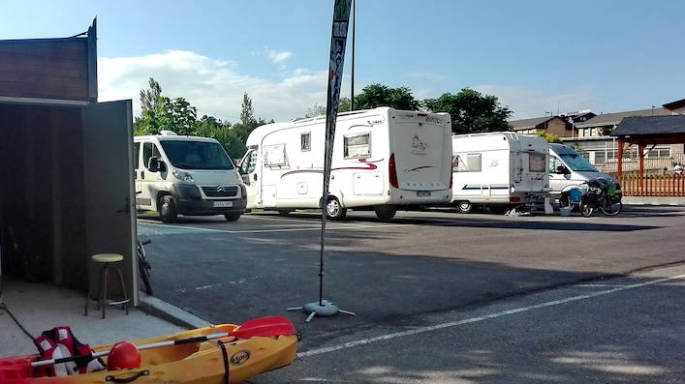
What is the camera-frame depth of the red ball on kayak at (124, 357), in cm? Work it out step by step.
Opposite edges: (106, 360), (141, 360)
Actual size across the view: about 22.5 cm
Size in pixels = 141 - 106 = 35 px
Focal length: about 630 px
Distance from the camera = focal length * actual size / size in pixels = 630 * 22.5 / 35 = 405.0 cm
